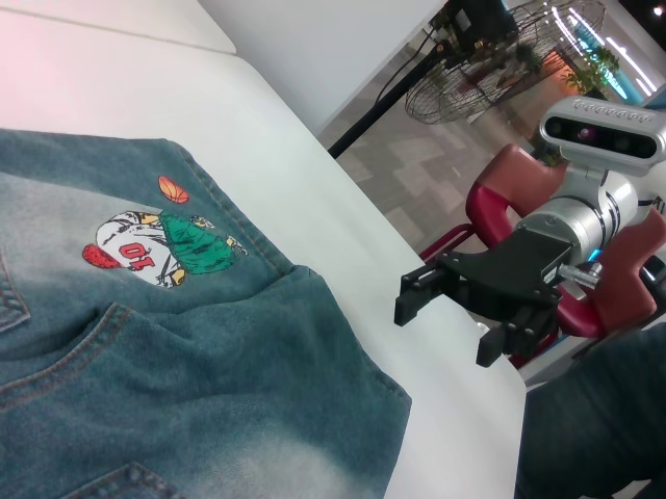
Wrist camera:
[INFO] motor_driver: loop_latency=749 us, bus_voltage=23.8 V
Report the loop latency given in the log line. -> 749 us
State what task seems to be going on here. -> Robotic handling of clothing, perhaps folding
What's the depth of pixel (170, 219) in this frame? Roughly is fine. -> 417 mm
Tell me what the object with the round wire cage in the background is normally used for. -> Blowing air to cool people
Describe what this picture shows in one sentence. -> A denim garment with a cartoon basketball print lies on a white table beside a robot arm with a black gripper and a camera, with red seating and a fan in the background.
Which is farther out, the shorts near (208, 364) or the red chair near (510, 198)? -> The red chair
